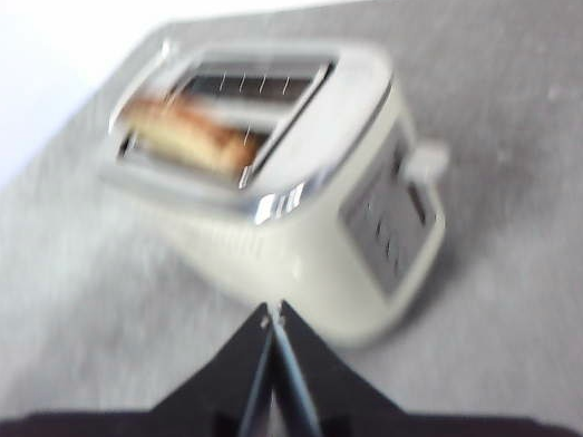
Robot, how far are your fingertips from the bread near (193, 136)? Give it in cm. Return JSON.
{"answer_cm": 23.8}

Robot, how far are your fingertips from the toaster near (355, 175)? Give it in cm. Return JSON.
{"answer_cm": 19.5}

